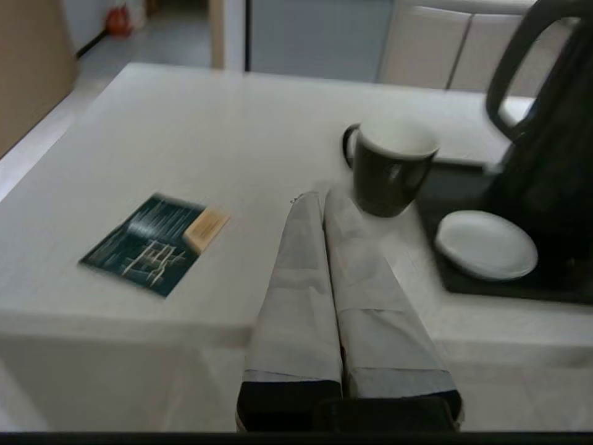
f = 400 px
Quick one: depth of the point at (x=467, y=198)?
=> Roughly 533 mm.
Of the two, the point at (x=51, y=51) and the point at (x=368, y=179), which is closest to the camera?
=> The point at (x=368, y=179).
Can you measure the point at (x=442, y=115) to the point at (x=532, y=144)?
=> Roughly 291 mm.
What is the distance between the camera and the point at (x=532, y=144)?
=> Roughly 455 mm.
